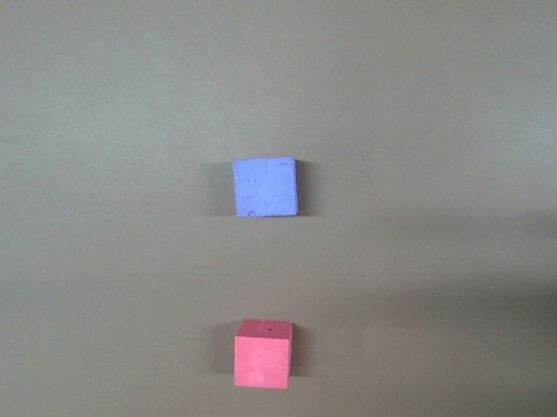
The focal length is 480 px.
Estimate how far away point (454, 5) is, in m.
0.509
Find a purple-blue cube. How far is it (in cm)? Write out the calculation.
Pixel: (265, 189)
Edge pixels: (234, 189), (296, 186)
Size in the image = sqrt((296 - 234)^2 + (189 - 186)^2) = 62 px
Actual size ≈ 6.3 cm
Depth = focal length * actual size / size in the image = 480 * 6.3 / 62 = 48.8 cm
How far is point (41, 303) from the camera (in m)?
0.577
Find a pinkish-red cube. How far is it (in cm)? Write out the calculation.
Pixel: (262, 354)
Edge pixels: (260, 388), (264, 321)
Size in the image = sqrt((264 - 260)^2 + (388 - 321)^2) = 67 px
Actual size ≈ 7.6 cm
Depth = focal length * actual size / size in the image = 480 * 7.6 / 67 = 54.4 cm
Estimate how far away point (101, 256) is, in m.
0.565
